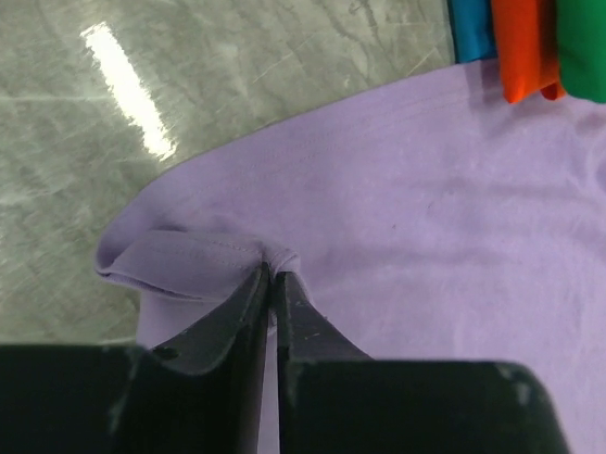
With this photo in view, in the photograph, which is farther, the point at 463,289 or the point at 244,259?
the point at 463,289

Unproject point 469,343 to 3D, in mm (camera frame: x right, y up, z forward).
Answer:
(102, -72, 263)

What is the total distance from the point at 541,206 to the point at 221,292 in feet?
0.669

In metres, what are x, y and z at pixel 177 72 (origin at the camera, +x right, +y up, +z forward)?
(-0.050, 0.062, 0.168)

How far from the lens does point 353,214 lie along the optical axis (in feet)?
0.700

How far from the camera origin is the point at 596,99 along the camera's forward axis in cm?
17.9

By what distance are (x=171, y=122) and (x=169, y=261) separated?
5.7 cm

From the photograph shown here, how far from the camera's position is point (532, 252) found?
27.1 centimetres

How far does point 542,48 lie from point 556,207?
116 mm

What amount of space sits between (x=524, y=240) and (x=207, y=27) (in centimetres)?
21.9

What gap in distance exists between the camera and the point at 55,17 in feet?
0.486

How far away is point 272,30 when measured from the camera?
18.2 cm

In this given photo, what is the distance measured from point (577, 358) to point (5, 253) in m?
0.363

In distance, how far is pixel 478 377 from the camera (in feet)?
0.109

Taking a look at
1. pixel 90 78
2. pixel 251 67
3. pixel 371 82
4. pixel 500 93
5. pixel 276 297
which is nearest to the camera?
pixel 276 297

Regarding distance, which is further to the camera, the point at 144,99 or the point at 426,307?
the point at 426,307

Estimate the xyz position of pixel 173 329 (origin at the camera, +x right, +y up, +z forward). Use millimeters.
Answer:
(-57, -45, 184)

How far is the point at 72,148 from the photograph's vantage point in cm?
15.7

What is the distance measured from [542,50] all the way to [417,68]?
0.055 metres

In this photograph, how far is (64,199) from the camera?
0.159m

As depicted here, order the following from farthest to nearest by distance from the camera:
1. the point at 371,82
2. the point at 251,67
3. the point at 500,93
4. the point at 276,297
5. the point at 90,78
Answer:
the point at 500,93 > the point at 371,82 > the point at 251,67 > the point at 90,78 > the point at 276,297

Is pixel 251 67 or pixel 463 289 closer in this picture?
pixel 251 67

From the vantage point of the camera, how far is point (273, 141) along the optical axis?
7.51 inches
